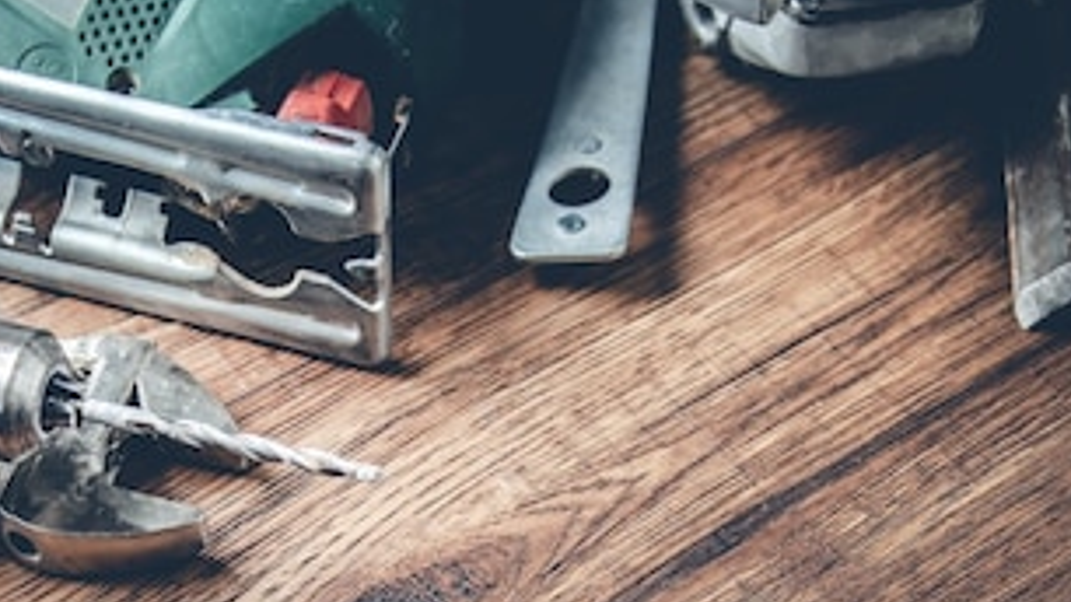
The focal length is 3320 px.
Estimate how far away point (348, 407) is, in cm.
78.4
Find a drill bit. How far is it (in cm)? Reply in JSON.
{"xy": [218, 439], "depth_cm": 75.6}
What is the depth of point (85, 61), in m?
0.79
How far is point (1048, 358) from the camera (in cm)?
77.9
